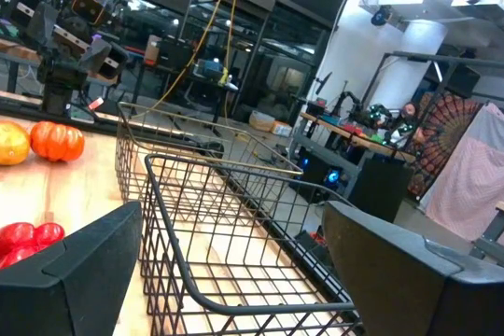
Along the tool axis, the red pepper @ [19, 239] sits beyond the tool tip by 3.8 inches.
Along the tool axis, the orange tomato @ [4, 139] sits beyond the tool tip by 12.5 inches.
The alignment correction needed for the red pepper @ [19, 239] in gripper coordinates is 6.1 inches to the left and 3.0 inches down.
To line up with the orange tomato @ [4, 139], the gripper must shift left.
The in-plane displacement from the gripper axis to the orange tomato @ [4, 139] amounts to 12.1 inches to the left and 2.4 inches down.
